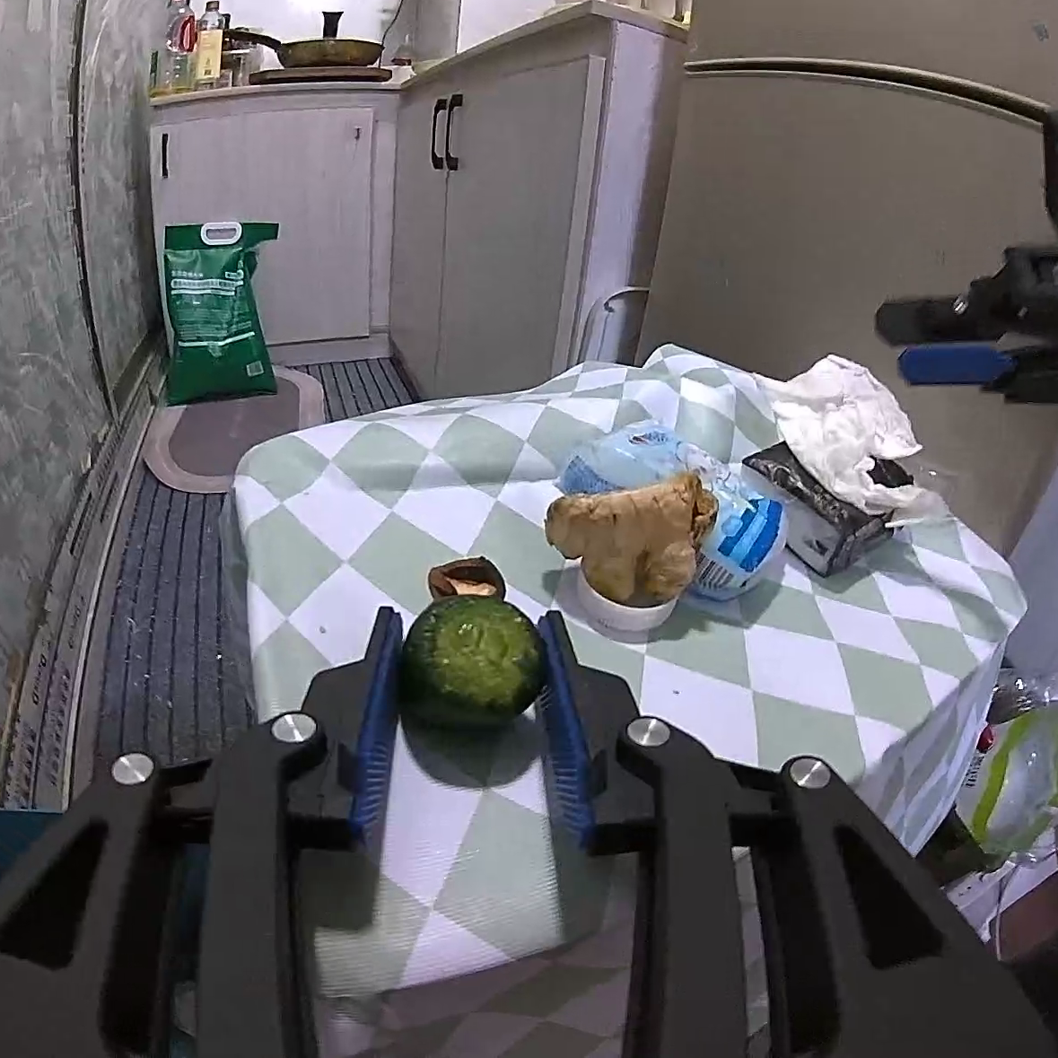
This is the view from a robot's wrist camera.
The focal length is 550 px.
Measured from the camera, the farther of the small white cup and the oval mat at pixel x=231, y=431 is the oval mat.
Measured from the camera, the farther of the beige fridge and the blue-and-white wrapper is the beige fridge.
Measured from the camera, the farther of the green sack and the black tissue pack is the green sack.
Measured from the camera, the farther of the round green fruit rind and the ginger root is the ginger root.
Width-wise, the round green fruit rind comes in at 3 centimeters.
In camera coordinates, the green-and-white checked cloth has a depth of 19 centimeters.
